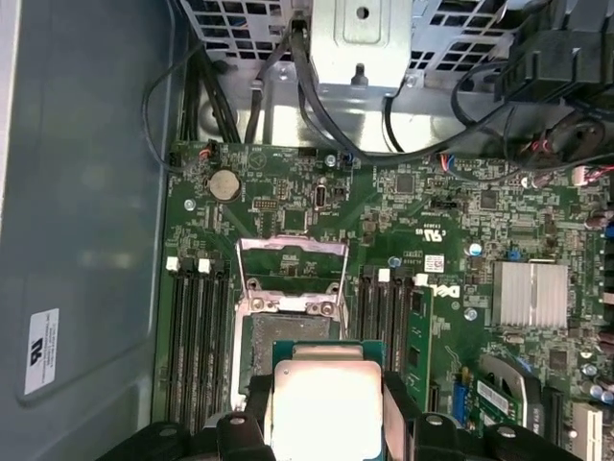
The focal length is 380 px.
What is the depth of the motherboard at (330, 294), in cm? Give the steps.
True span ≈ 30.1 cm
Endpoints: (160, 282), (603, 315)
Span in the image = √((603 - 160)² + (315 - 282)²) = 444 px
Depth = focal length × true span / span in the image = 380 × 30.1 / 444 = 25.8 cm
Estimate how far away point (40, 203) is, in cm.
14.0
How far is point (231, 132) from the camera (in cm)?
27.4
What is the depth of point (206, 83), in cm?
27.2
